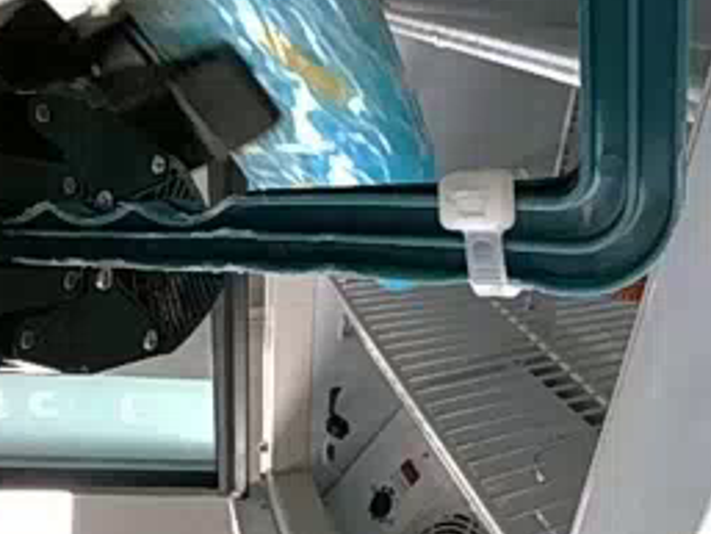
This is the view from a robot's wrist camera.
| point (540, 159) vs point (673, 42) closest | point (673, 42) |
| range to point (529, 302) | 0.562 m |
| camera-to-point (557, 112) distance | 0.584 m |
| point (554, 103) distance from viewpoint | 0.582 m |
